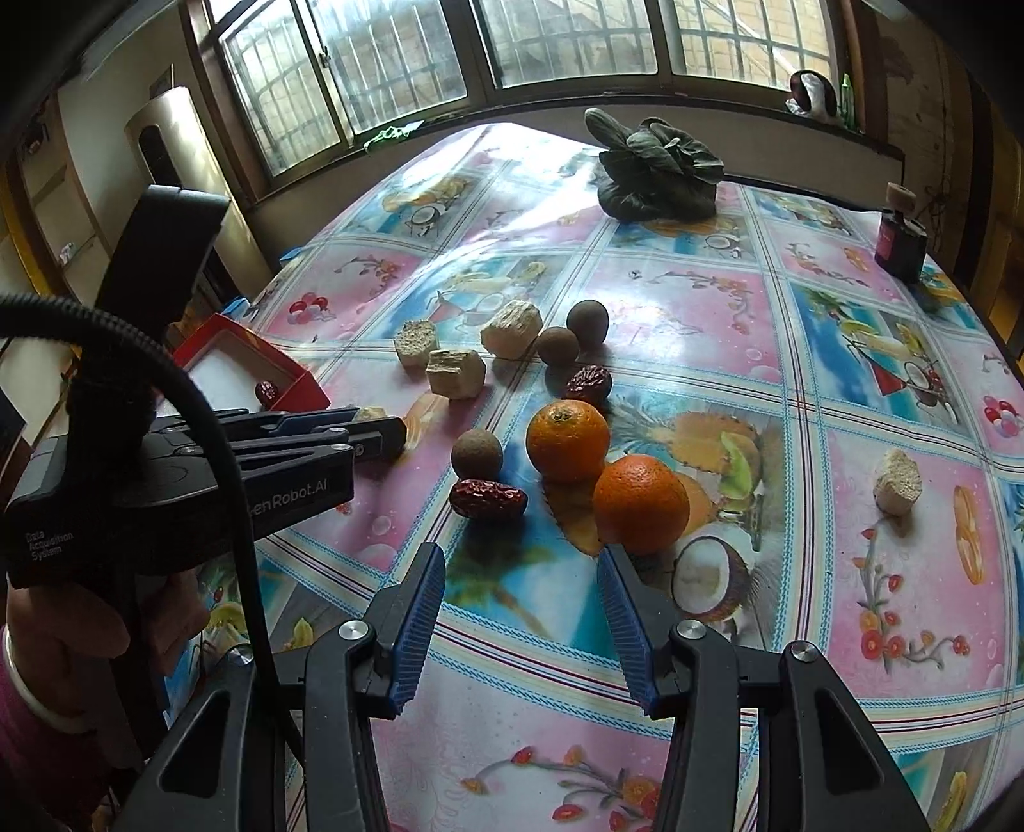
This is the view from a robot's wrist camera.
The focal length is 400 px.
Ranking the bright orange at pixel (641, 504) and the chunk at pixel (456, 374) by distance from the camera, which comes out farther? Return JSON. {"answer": "chunk"}
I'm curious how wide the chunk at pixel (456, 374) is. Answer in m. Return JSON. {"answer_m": 0.030}
